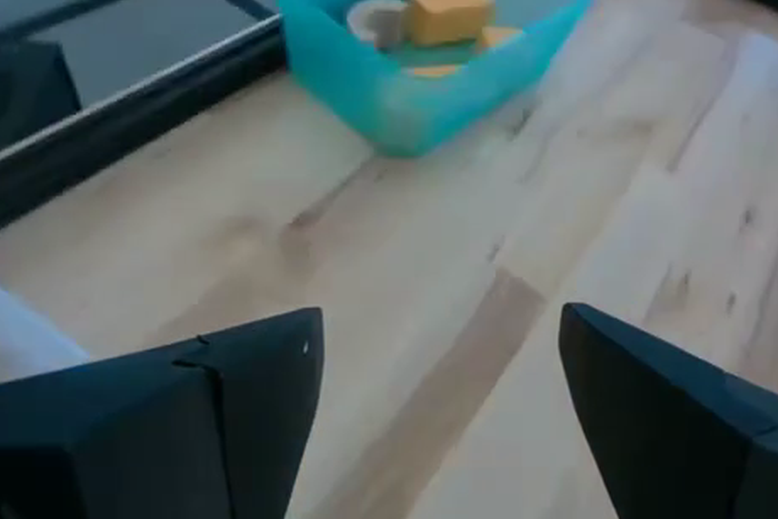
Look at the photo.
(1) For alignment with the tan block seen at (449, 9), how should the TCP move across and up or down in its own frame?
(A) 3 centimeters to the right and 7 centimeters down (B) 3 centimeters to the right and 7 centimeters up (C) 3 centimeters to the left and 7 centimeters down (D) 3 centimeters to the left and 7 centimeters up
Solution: (B)
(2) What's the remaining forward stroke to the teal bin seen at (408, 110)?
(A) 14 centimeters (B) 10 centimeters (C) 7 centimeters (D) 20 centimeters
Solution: (D)
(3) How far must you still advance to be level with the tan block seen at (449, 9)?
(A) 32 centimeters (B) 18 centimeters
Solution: (A)
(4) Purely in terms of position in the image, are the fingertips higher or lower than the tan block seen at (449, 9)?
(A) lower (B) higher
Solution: (A)
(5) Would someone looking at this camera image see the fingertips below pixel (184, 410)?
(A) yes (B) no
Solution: (B)
